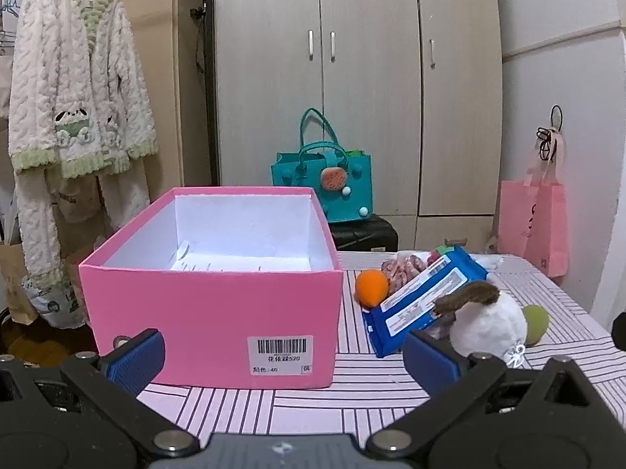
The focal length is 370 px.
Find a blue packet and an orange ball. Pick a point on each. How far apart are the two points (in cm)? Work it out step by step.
Blue packet: at (403, 312), depth ≈ 35.8 cm
Orange ball: at (373, 283), depth ≈ 42.4 cm
Offset in the image plane ≈ 2.9 cm
Depth offset = 42.4 - 35.8 = 6.6 cm
Straight-line distance = √(offset in the image plane² + depth offset²) = √(2.9² + 6.6²) = 7.2 cm
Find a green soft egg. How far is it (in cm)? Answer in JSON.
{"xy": [537, 316], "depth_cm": 32.2}
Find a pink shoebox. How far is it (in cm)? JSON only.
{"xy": [237, 274], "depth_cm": 26.1}
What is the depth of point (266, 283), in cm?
26.4
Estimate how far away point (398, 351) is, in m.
0.344
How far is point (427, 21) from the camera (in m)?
1.067
